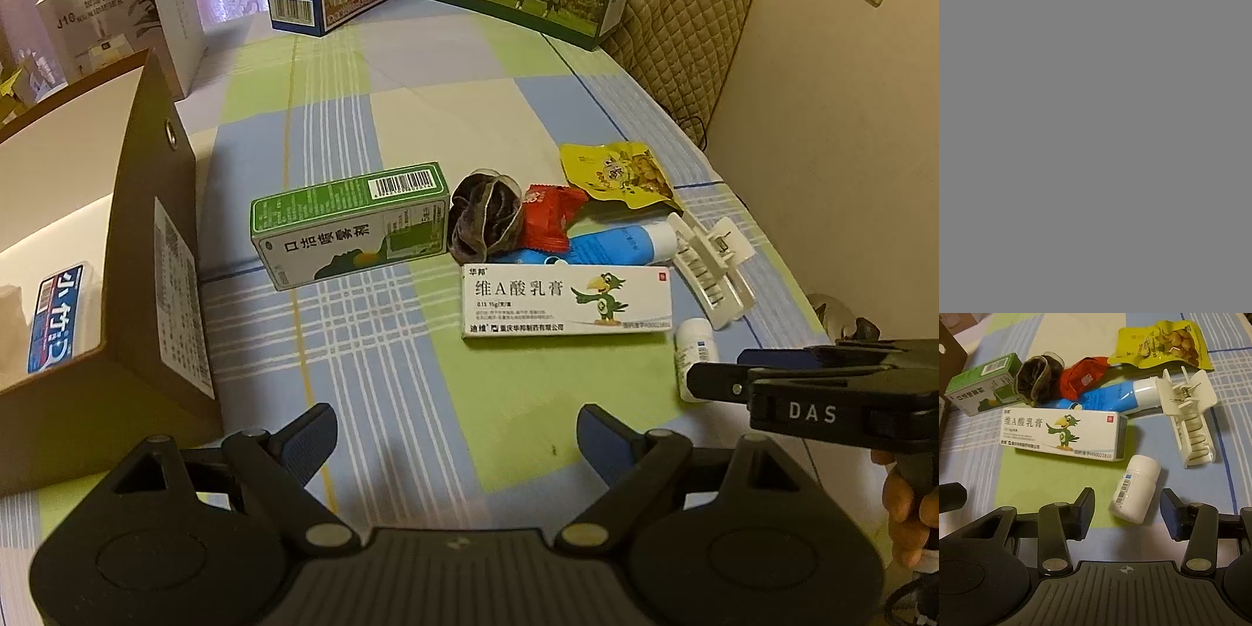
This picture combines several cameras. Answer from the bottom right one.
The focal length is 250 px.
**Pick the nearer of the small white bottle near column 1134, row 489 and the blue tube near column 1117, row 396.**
small white bottle

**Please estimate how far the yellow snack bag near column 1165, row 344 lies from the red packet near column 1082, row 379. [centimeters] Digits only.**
9.2

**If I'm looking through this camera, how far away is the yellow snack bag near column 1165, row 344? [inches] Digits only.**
9.5

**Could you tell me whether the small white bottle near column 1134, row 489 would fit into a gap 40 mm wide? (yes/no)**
Yes.

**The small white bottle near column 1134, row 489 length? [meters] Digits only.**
0.047

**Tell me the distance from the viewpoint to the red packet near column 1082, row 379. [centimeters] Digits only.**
23.9

